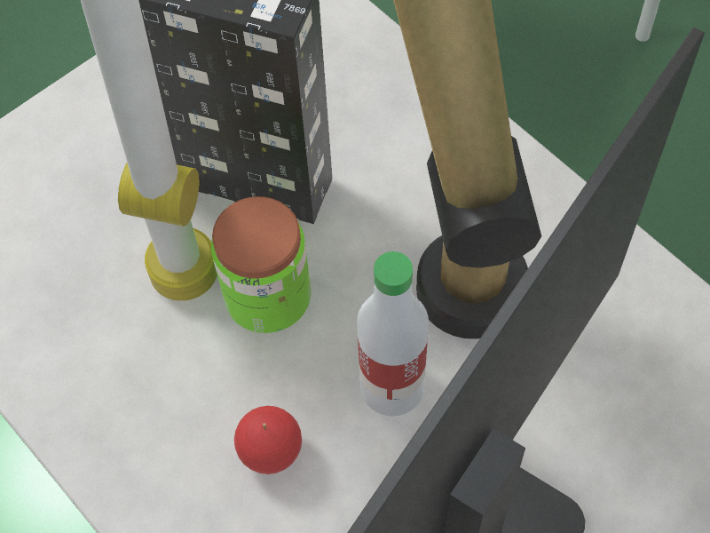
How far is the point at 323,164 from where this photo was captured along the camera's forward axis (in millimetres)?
1181

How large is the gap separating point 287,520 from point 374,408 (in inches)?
5.08

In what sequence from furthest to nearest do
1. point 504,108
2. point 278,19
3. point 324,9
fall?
point 324,9 → point 278,19 → point 504,108

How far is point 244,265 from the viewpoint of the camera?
1052 mm

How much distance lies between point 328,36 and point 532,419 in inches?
19.35

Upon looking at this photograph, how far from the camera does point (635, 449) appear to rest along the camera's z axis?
109.2 cm

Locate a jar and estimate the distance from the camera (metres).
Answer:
(261, 264), 1.052 metres

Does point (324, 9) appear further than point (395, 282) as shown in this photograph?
Yes

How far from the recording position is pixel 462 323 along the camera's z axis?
112.1cm

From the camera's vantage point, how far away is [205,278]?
115.6cm

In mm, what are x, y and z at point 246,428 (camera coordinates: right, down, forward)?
(-95, 142, 1056)

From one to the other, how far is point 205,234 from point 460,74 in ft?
1.525

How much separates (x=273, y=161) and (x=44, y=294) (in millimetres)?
266

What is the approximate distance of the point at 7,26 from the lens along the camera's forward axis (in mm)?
2443

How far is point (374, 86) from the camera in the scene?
1.295 metres

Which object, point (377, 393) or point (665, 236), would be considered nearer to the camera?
point (377, 393)

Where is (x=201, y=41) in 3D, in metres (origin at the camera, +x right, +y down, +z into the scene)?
(-0.129, -0.188, 1.004)

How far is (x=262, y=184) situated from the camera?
3.864 ft
